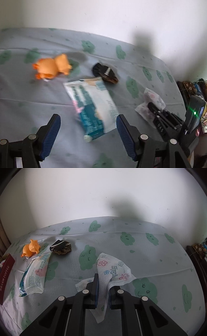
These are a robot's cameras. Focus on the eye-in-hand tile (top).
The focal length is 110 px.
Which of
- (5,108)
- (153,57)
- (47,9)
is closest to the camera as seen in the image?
(5,108)

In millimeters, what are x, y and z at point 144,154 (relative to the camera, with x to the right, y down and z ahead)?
(29, 45, 55)

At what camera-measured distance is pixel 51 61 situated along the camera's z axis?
8.46 inches

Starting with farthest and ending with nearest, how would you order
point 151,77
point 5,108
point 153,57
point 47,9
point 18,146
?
point 153,57 → point 151,77 → point 47,9 → point 5,108 → point 18,146

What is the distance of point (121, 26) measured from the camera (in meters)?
0.370

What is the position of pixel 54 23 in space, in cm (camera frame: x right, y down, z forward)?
(-17.1, -22.4, 31.5)

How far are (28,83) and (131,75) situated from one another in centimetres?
30.6

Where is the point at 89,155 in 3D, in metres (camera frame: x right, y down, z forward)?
(-0.022, 0.138, 0.171)

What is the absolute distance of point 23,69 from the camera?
0.216m

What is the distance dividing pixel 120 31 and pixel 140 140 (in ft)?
1.330

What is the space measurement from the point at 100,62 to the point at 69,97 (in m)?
0.154

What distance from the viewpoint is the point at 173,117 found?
0.235 meters

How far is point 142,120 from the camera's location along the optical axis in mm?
266

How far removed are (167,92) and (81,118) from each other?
1.231 feet

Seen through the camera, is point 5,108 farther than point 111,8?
No

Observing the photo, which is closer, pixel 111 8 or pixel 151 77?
pixel 111 8

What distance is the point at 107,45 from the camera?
39.3cm

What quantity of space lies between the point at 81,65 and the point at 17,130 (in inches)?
9.09

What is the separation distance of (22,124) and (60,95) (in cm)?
10.5

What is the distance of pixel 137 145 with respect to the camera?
0.067 meters

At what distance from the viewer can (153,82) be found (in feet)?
1.275

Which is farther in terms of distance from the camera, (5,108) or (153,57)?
(153,57)

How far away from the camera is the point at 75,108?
21.7 centimetres
